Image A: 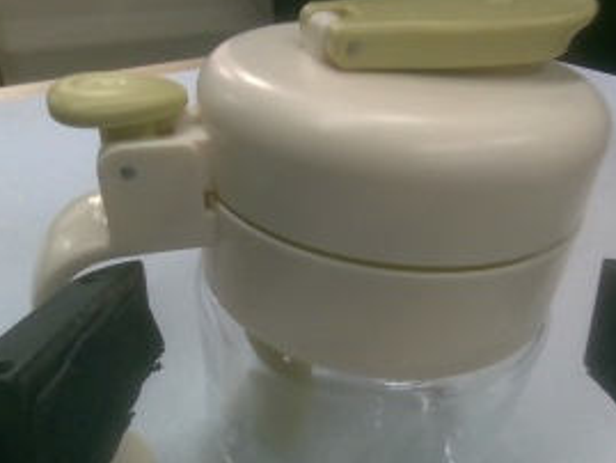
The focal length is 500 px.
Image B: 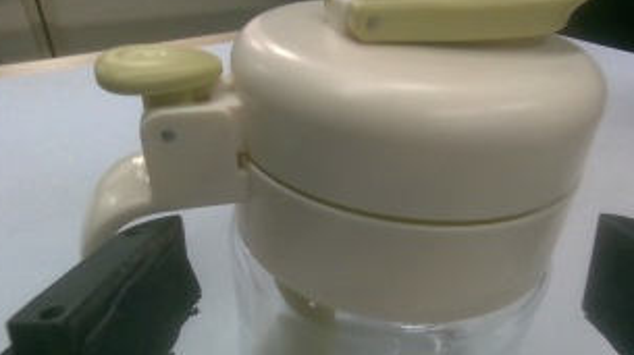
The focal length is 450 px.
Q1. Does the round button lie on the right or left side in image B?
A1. left

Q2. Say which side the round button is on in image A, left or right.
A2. left

